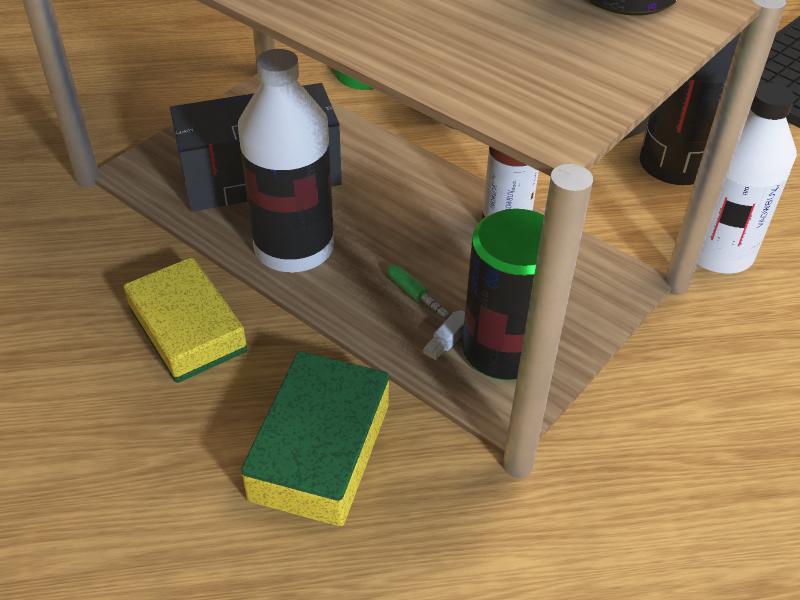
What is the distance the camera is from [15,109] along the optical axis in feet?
3.17

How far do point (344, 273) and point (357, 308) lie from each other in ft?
0.14

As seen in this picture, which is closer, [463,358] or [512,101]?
[512,101]

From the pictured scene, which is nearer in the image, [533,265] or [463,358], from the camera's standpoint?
[533,265]

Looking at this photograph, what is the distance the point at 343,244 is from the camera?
83.0 cm

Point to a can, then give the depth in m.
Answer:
[500,290], 0.657 m

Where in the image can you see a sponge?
(317, 438)

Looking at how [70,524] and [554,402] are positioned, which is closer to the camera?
[70,524]

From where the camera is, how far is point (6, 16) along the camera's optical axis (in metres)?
1.09

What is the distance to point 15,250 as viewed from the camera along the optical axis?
82.7 centimetres

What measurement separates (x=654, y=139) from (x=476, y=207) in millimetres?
180

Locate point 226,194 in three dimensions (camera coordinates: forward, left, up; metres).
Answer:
(0.852, 0.155, 0.094)

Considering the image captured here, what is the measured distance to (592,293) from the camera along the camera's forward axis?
794mm

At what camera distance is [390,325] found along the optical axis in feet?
2.51

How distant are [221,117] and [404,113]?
0.21 m

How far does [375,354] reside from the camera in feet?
2.44

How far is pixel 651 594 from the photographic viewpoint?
0.62 m

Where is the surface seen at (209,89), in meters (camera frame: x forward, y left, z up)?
(0.996, 0.199, 0.219)

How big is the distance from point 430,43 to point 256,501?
12.79 inches
